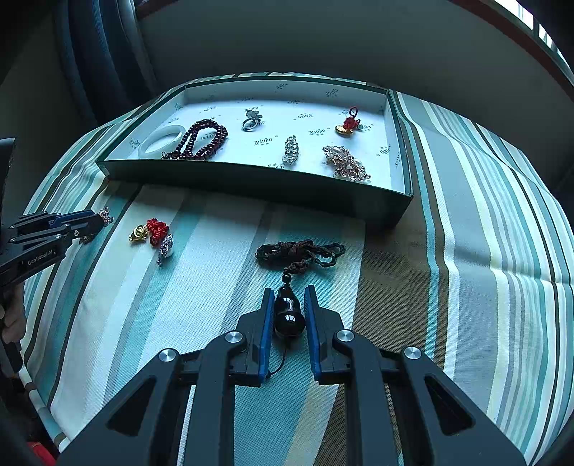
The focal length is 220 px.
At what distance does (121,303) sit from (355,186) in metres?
0.189

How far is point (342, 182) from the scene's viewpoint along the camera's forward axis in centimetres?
13.0

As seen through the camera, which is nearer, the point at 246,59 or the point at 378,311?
the point at 378,311

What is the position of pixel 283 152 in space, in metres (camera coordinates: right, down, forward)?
(-0.005, -0.085, 0.201)

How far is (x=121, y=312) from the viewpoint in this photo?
12.3cm

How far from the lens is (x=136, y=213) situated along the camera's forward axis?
0.173 m

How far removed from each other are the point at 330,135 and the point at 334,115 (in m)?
0.054

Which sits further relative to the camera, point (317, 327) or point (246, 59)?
point (246, 59)

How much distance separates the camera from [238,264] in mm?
143

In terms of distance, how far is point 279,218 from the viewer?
0.160m

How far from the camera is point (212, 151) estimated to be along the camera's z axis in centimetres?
19.9

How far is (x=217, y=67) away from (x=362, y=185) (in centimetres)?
81.6

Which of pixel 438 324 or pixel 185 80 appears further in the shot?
pixel 185 80

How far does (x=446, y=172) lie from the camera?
0.188m

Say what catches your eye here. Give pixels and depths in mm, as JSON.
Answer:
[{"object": "black gourd-shaped pendant", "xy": [289, 315], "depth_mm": 104}]

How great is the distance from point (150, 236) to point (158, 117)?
230 millimetres

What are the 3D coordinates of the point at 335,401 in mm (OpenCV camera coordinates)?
(26, 89, 95)

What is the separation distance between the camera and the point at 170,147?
0.211 m
